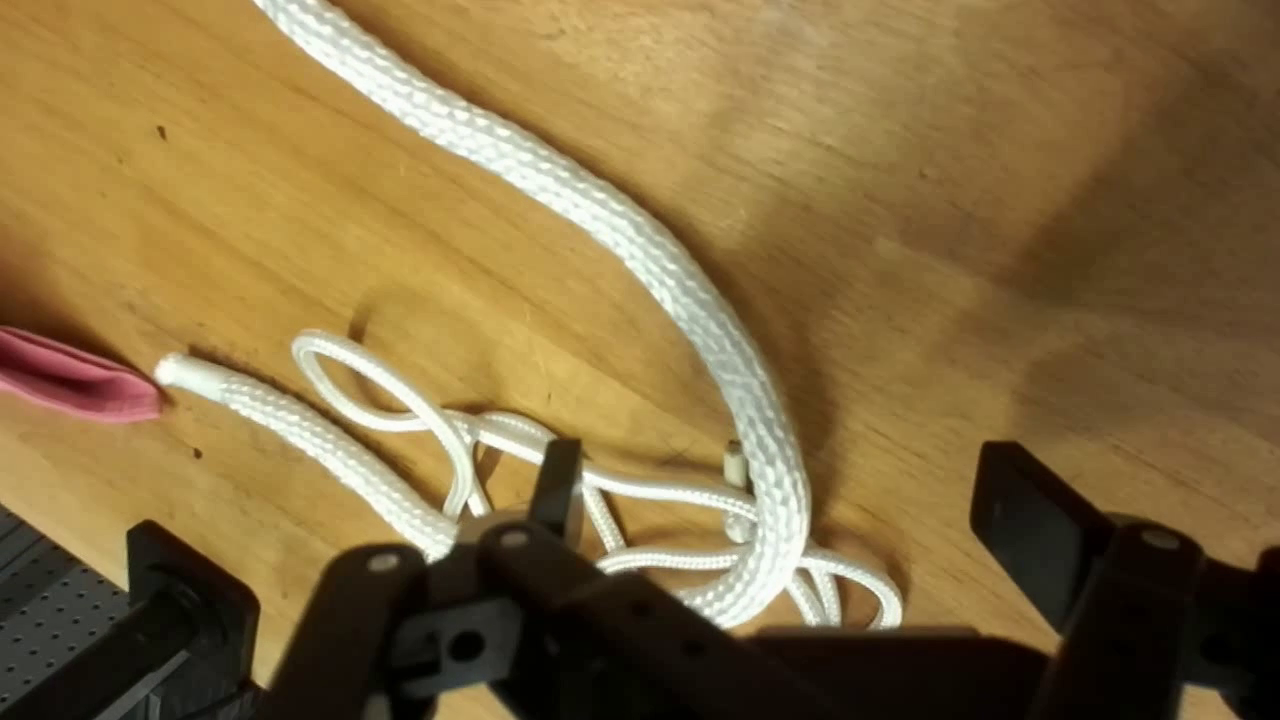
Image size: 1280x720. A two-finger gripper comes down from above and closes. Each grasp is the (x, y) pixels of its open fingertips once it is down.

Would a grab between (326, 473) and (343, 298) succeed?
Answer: Yes

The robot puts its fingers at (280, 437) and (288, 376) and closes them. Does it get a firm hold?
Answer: Yes

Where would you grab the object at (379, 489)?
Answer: [[309, 468], [326, 279]]

